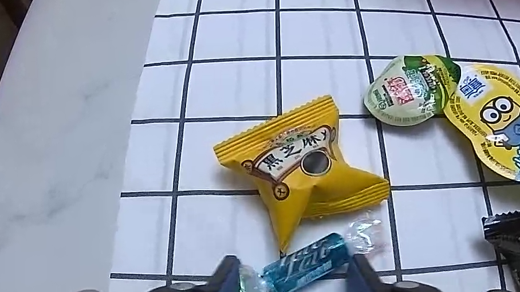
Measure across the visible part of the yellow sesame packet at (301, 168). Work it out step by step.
Physical span ≈ 4.7 cm
Endpoints: (275, 118), (326, 216)
Span in pixels = √((326 - 275)² + (216 - 118)²) = 110 px
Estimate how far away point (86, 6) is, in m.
0.25
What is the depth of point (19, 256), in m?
0.17
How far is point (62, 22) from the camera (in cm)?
24.4
